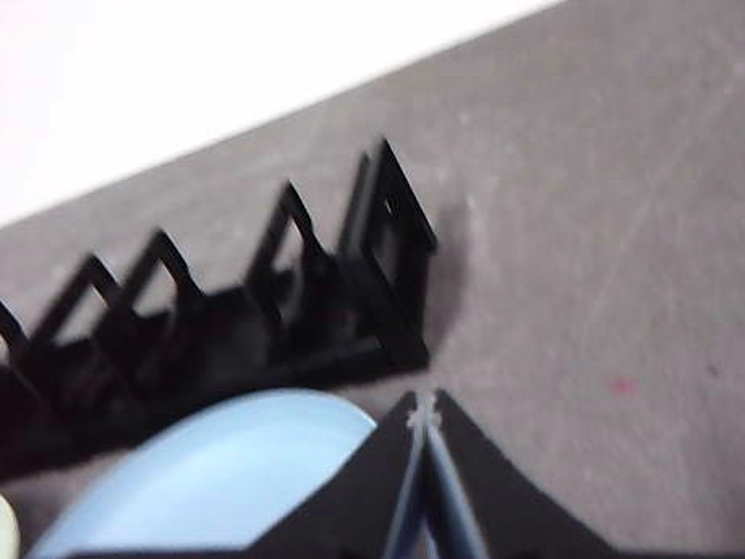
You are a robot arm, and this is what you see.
Which direction, up or down in its own view, must the hand go to point right at the blue plate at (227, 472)?
1: up 2: down
2: down
What depth would a depth sensor at the camera report for the blue plate?
1: 674 mm 2: 369 mm 3: 1231 mm
2: 369 mm
How far is the blue plate laterally from where the fingertips are?
1: right: 99 mm 2: left: 99 mm
2: left: 99 mm
